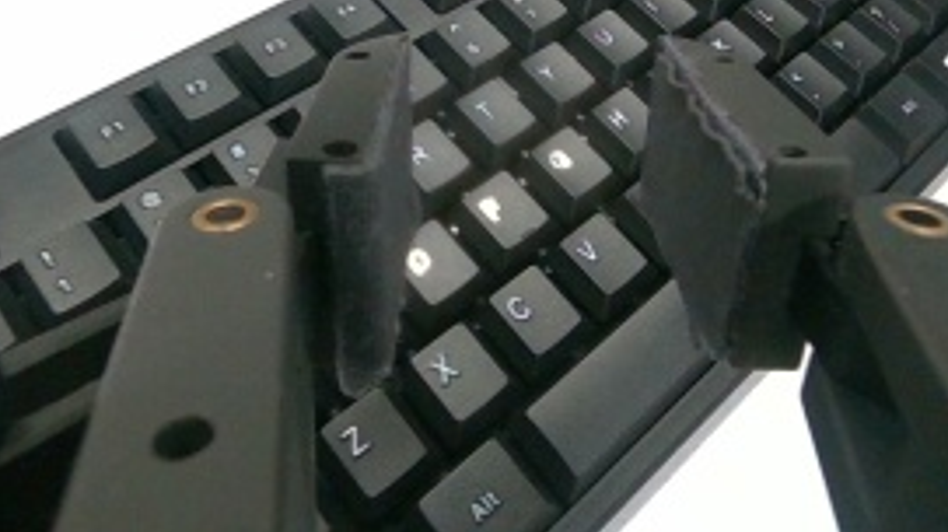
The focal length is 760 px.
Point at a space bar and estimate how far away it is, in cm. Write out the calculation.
Pixel: (610, 397)
Edge pixels: (589, 359), (647, 424)
Size in the image = sqrt((647 - 589)^2 + (424 - 359)^2) = 87 px
Actual size ≈ 1.5 cm
Depth = focal length * actual size / size in the image = 760 * 1.5 / 87 = 13.1 cm
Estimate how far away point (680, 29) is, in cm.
18.7
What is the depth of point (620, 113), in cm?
16.8
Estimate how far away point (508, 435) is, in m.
0.133
